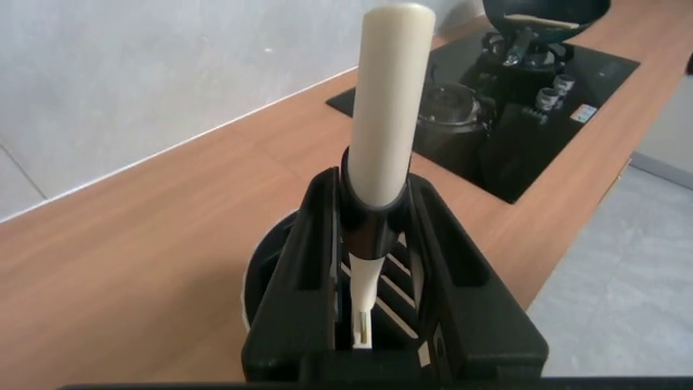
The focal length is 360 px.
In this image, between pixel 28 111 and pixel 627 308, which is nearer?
pixel 28 111

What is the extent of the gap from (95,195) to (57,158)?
0.225 feet

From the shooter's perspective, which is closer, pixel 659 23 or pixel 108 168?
pixel 108 168

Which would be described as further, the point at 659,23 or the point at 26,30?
the point at 659,23

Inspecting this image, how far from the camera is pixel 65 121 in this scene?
1.518 feet

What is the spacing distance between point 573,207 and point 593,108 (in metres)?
0.33

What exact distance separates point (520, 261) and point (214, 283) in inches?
14.69

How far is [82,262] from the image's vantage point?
0.41m

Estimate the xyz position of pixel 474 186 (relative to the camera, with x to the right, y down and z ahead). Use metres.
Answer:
(0.202, -0.018, 0.538)

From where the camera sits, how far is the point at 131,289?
1.275ft

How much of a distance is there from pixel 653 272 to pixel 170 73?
171.5 cm

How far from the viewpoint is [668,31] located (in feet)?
3.54

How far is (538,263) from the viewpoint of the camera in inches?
17.41

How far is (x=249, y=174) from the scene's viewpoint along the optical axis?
53.6cm

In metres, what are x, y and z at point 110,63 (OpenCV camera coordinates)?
(-0.309, -0.180, 0.464)

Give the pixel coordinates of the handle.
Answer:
(391, 108)

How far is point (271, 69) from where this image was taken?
2.154 ft

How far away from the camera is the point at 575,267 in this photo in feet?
4.21
